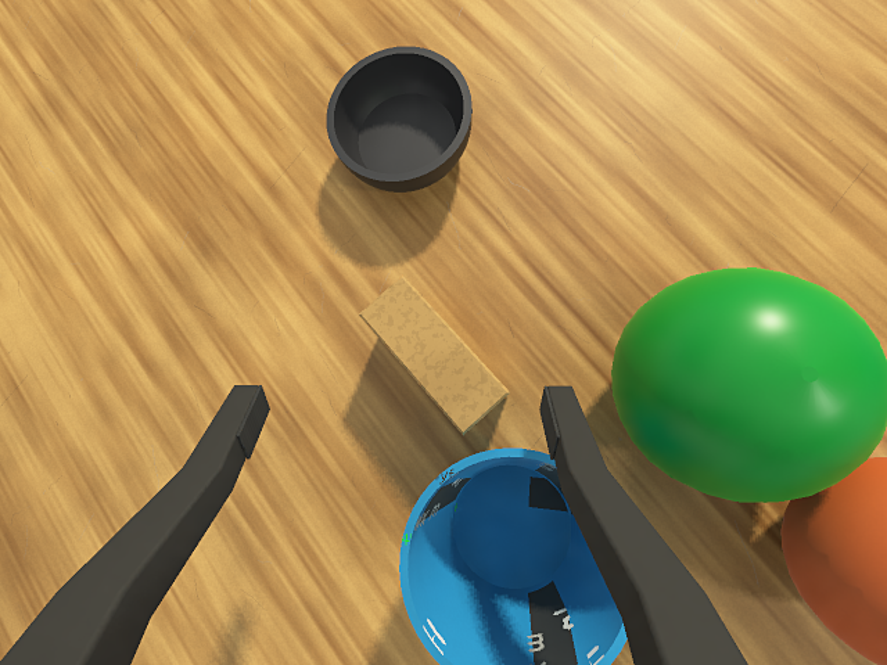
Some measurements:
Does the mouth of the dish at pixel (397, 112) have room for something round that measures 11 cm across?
Nope.
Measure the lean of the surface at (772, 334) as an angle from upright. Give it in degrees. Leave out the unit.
68
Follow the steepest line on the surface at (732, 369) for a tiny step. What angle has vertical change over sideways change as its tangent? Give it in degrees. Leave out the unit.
23
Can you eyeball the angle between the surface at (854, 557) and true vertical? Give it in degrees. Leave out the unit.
27
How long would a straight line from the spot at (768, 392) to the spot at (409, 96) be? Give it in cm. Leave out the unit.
17
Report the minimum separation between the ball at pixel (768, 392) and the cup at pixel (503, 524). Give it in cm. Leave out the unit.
2
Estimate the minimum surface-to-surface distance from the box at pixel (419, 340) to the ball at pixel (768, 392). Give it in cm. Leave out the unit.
3
